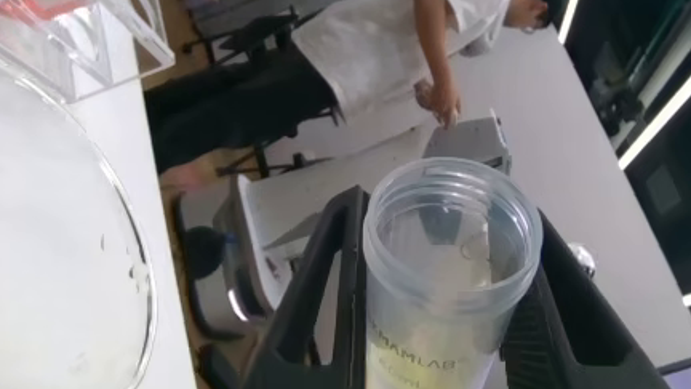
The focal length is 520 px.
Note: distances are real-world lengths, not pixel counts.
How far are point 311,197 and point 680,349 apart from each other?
7.420 feet

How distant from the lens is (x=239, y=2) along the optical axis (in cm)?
320.6

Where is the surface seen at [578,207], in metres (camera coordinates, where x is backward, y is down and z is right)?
(-3.028, 0.075, 1.407)

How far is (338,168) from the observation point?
6.661 feet

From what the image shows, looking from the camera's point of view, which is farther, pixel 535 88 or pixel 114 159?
pixel 535 88

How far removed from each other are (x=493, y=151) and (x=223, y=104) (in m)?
0.969

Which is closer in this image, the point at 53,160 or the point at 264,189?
the point at 53,160

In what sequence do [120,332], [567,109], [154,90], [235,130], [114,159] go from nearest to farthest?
[120,332] < [114,159] < [235,130] < [154,90] < [567,109]

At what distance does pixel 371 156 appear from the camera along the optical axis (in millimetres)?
2012

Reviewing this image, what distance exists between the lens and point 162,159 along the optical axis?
1575mm

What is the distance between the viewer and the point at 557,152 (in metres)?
3.139

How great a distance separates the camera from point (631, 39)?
13.309 ft

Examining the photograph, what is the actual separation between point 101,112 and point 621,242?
313.9 cm

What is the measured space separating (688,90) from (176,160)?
12.119 feet

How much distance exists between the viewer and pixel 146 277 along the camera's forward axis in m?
0.143

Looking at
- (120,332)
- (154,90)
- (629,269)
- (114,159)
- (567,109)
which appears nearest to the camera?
(120,332)

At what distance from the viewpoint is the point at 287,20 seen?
2.445 m

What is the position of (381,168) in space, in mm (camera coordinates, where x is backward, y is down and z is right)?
(-1987, -95, 141)

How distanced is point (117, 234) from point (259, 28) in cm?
244.5

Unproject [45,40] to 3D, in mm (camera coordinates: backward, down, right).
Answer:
(-337, -93, -181)

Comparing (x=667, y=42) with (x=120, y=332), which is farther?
(x=667, y=42)

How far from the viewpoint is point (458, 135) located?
1.951m

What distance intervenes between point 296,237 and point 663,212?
3976 mm
